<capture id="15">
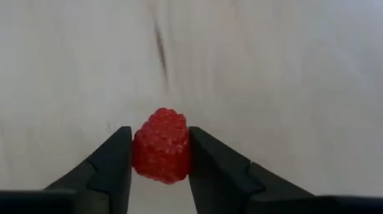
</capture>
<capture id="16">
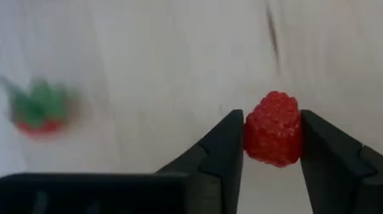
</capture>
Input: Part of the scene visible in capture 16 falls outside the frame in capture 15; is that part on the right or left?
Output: Left
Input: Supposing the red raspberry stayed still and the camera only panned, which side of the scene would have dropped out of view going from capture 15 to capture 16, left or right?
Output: Right
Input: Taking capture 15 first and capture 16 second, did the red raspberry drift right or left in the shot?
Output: Right
